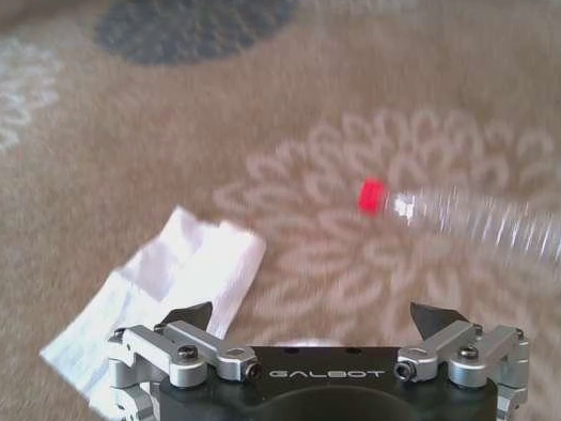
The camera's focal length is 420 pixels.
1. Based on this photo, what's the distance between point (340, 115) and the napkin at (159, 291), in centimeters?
about 30.9 centimetres
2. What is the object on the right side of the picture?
It is a clear plastic bottle with a red cap, lying on its side.
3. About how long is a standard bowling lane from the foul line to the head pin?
It is 60 feet, or about 18.3 metres, from the foul line to the head pin.
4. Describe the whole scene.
A robot gripper with two silver and black fingers is held over a brown carpet with pale floral designs and a dark grey patch. A crumpled white tissue or cloth lies on the left, and a clear bottle with a red cap lies on the right.
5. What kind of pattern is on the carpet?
Large flower-like shapes
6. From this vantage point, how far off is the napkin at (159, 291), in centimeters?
about 37.8 centimetres
